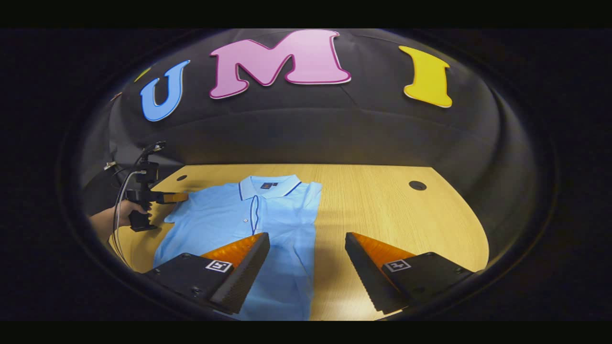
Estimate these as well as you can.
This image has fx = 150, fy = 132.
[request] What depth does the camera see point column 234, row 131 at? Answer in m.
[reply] I'd say 0.414 m.
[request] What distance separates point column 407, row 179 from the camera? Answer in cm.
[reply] The camera is 39.0 cm from point column 407, row 179.
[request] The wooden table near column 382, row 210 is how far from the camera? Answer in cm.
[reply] The wooden table near column 382, row 210 sits about 29.2 cm away.
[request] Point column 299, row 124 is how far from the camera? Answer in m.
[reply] Its depth is about 0.384 m.
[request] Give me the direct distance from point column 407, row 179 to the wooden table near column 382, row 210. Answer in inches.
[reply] I get 8.1 in.
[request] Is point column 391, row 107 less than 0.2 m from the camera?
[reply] No
